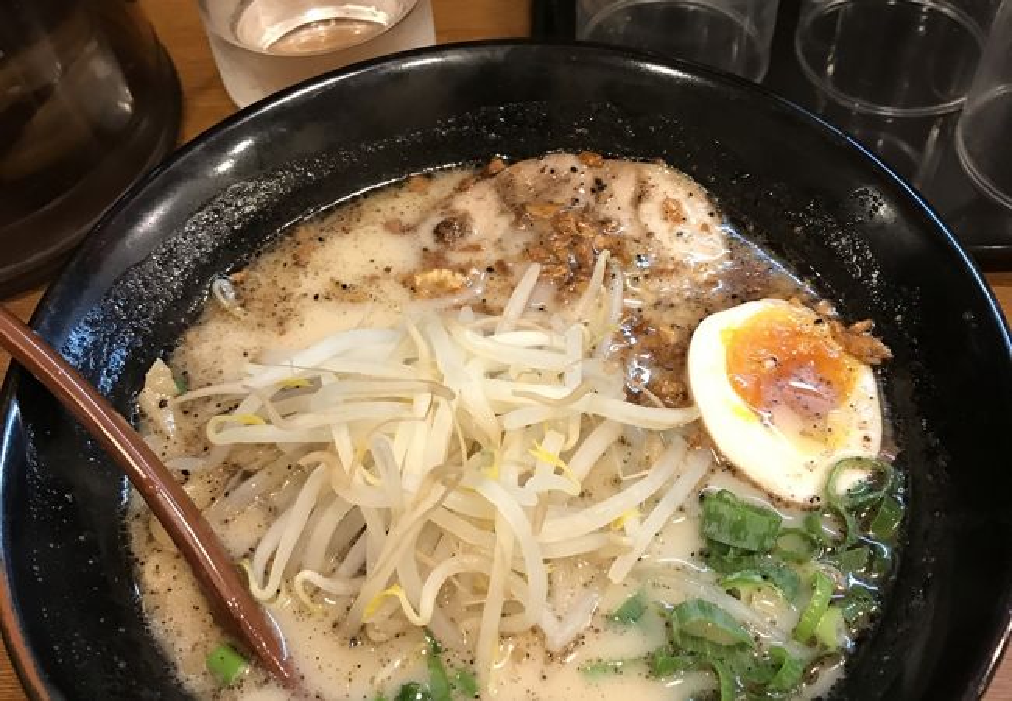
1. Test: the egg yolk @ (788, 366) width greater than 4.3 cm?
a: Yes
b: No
b: No
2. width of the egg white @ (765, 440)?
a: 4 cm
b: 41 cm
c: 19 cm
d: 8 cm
a: 4 cm
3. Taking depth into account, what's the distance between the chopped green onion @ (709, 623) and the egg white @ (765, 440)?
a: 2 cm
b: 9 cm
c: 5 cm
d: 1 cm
c: 5 cm
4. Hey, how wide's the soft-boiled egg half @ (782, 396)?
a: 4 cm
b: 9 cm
a: 4 cm
